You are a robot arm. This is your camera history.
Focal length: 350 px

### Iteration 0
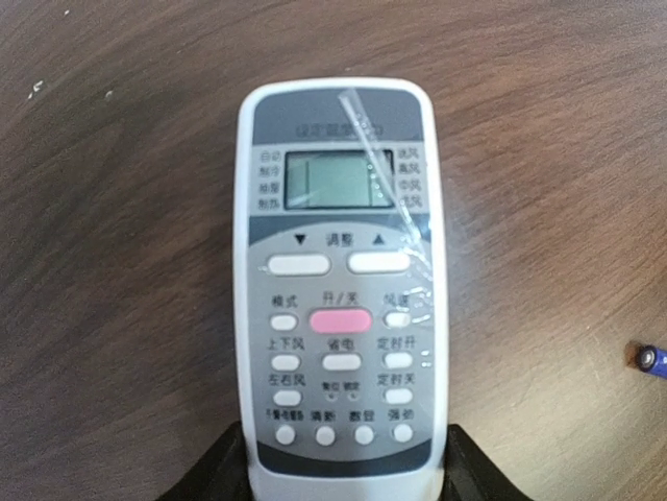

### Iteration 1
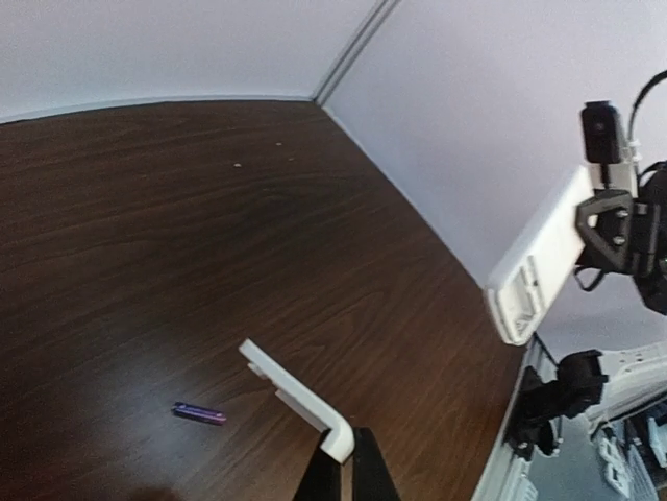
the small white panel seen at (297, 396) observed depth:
0.101 m
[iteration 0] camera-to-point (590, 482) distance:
0.092 m
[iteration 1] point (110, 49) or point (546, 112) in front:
point (110, 49)
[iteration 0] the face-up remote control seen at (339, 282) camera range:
0.073 m
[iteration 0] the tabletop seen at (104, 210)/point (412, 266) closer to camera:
point (412, 266)
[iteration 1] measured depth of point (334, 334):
0.389 m
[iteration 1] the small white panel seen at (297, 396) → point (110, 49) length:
0.507 m
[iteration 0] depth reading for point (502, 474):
0.058 m
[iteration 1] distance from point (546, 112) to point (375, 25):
0.408 m
